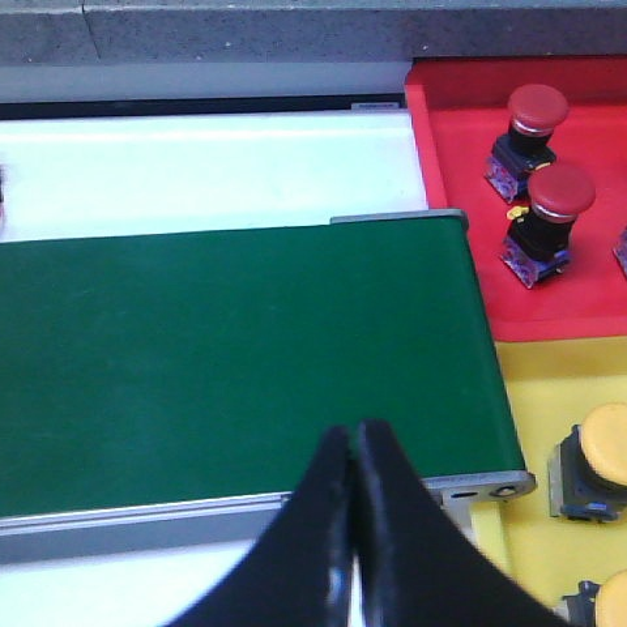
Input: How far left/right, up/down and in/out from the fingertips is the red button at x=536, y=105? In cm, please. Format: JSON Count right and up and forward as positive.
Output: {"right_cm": 11.1, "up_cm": 4.2, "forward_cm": 32.9}
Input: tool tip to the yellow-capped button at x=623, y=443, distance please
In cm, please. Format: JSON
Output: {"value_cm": 20.6}
